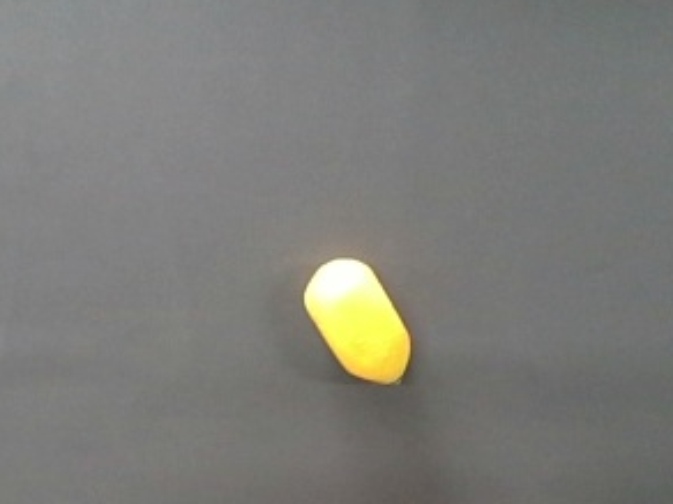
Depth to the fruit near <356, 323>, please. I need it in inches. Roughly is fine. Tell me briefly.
The fruit near <356, 323> is at a depth of 22 in.
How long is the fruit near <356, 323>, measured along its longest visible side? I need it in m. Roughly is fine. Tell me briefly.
Measured along its longest side, the fruit near <356, 323> is about 0.09 m.
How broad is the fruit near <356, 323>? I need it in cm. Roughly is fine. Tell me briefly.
The fruit near <356, 323> has a width of 5 cm.
